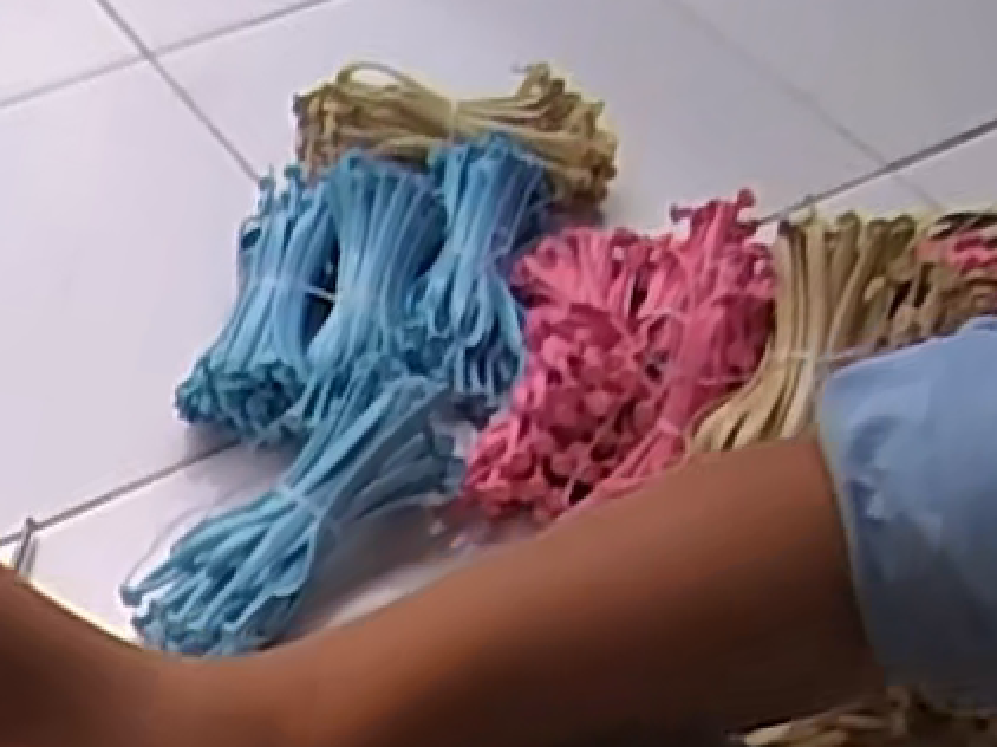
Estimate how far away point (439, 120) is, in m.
1.084
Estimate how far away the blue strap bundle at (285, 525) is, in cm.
88.4
